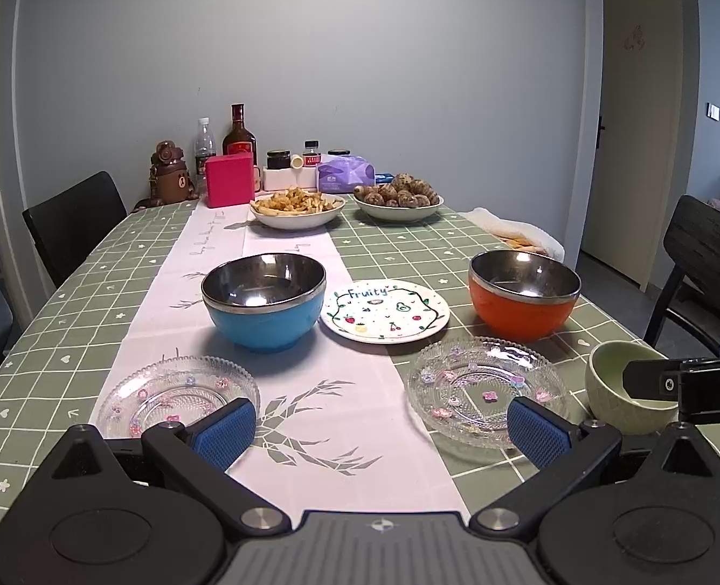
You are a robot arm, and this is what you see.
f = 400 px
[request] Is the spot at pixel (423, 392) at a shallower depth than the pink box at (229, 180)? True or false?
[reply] true
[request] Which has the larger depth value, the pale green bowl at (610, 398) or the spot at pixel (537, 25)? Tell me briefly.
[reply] The spot at pixel (537, 25) is deeper.
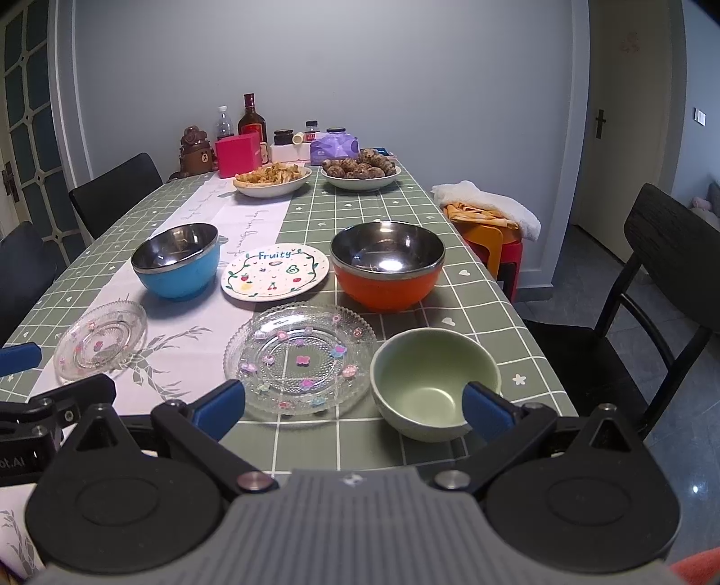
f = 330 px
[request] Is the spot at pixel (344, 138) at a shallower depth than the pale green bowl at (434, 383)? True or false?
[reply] false
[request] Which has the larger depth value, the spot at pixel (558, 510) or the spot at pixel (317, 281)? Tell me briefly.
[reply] The spot at pixel (317, 281) is deeper.
